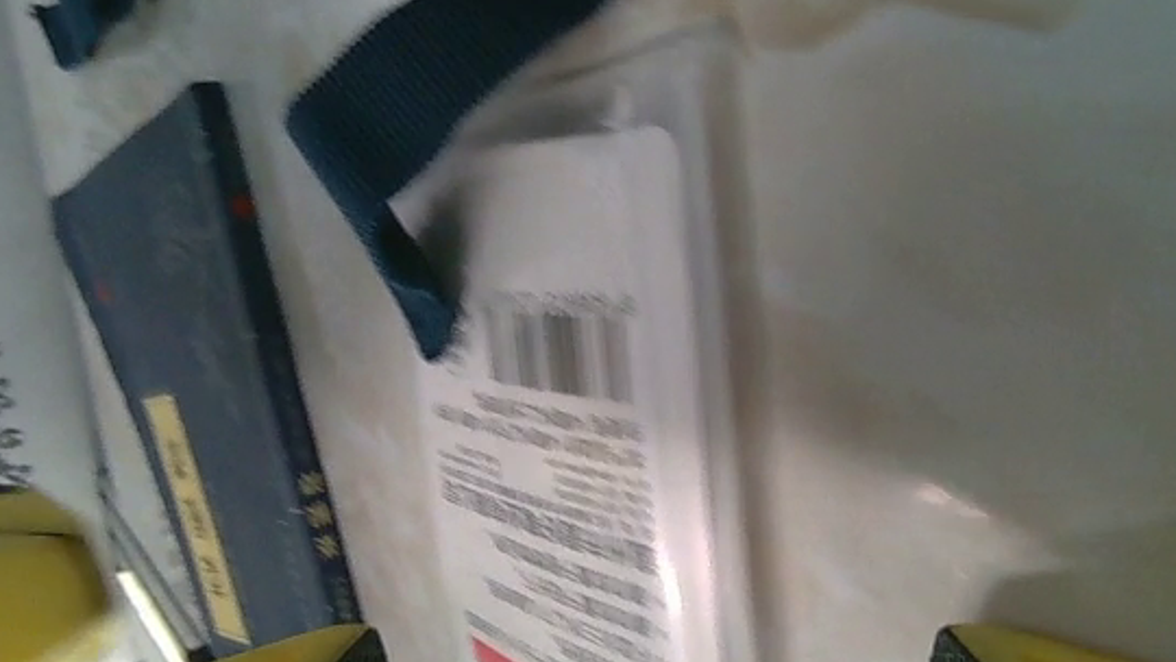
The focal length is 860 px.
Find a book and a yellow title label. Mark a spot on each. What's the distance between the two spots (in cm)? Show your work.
Book: pixel (160, 236), depth ≈ 25.9 cm
Yellow title label: pixel (173, 449), depth ≈ 30.1 cm
Offset in the image plane ≈ 7.3 cm
Depth offset = 30.1 - 25.9 = 4.2 cm
Total distance = sqrt(offset in the image plane^2 + depth offset^2) = sqrt(7.3^2 + 4.2^2) = 8.4 cm
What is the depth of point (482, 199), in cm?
13.6
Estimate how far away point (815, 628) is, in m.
0.111
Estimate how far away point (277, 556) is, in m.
0.254
